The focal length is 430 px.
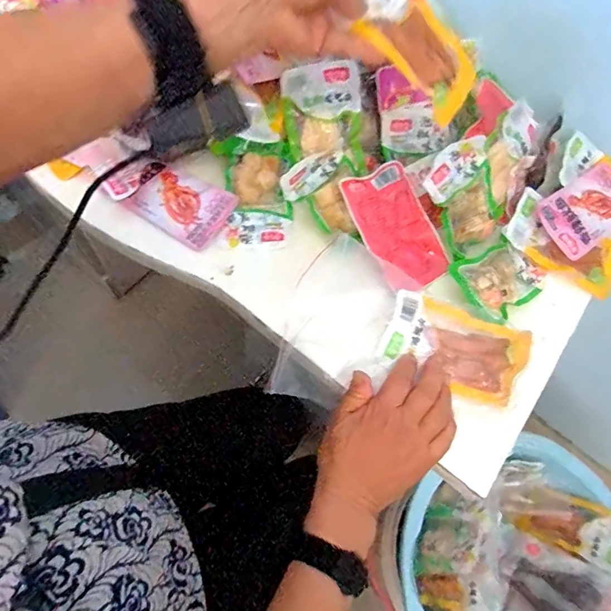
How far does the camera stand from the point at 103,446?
18.19 inches

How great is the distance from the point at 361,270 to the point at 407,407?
14.4 cm

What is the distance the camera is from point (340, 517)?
351 mm

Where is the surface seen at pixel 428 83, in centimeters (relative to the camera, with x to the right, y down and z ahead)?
(10.3, -18.6, 36.0)

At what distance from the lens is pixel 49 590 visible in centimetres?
29.6

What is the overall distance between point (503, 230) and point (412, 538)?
1.367 ft

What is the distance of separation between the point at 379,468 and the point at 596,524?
18.85 inches

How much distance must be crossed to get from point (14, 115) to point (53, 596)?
31.3 cm

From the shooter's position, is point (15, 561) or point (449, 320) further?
point (449, 320)

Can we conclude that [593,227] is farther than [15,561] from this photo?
Yes

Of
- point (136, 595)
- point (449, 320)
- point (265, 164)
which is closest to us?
point (136, 595)

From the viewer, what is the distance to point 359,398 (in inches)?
14.89

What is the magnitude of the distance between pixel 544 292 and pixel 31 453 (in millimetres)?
537

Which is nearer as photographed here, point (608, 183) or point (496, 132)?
point (496, 132)

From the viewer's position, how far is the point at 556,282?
473 millimetres

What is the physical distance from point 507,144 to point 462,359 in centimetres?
24.2

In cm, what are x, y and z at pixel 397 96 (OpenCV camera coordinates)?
(10.0, -22.7, 46.8)

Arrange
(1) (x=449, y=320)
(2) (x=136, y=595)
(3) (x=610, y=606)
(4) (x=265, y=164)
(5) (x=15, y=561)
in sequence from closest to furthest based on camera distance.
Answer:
(5) (x=15, y=561) → (2) (x=136, y=595) → (1) (x=449, y=320) → (4) (x=265, y=164) → (3) (x=610, y=606)

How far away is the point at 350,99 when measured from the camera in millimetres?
462

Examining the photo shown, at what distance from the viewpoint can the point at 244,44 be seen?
30.3 centimetres

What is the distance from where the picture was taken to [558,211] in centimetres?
48.1

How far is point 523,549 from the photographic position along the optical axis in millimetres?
630

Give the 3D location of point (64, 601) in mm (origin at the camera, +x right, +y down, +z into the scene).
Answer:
(-166, 204, 296)
